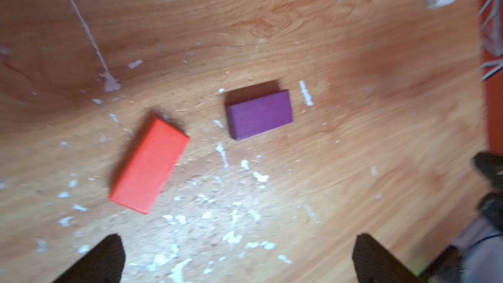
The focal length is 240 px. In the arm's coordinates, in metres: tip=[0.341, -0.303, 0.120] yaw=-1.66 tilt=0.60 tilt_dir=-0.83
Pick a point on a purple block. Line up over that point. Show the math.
Purple block: at (260, 115)
Going straight down, the gripper lands at: (183, 175)
Error right in the picture ≈ 0.061 m
Error up in the picture ≈ 0.045 m
Picture right, in the arm's axes = (cos(yaw), sin(yaw)) = (cos(-1.66), sin(-1.66)) = (-0.089, -0.996)
Picture up, in the arm's axes = (-sin(yaw), cos(yaw)) = (0.996, -0.089)
Move = error right × picture right + error up × picture up = 0.061 × (-0.089, -0.996) + 0.045 × (0.996, -0.089) = (0.039, -0.065) m
Target = tip + move = (0.341, -0.303) + (0.039, -0.065) = (0.380, -0.368) m
Distance to move = √(0.039² + (-0.065)²) = 0.076 m
Lined up before the move (within 0.02 m)? 0.076 ≥ 0.02, so no
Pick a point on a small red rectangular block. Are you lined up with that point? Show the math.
Small red rectangular block: at (145, 175)
Going straight down, the gripper lands at: (183, 175)
Error right in the picture ≈ -0.030 m
Error up in the picture ≈ 0.007 m
Picture right, in the arm's axes = (cos(yaw), sin(yaw)) = (cos(-1.66), sin(-1.66)) = (-0.089, -0.996)
Picture up, in the arm's axes = (-sin(yaw), cos(yaw)) = (0.996, -0.089)
Move = error right × picture right + error up × picture up = -0.030 × (-0.089, -0.996) + 0.007 × (0.996, -0.089) = (0.010, 0.029) m
Target = tip + move = (0.341, -0.303) + (0.010, 0.029) = (0.351, -0.274) m
Distance to move = √(0.010² + 0.029²) = 0.031 m
Lined up (within 0.02 m)? 0.031 ≥ 0.02, so no
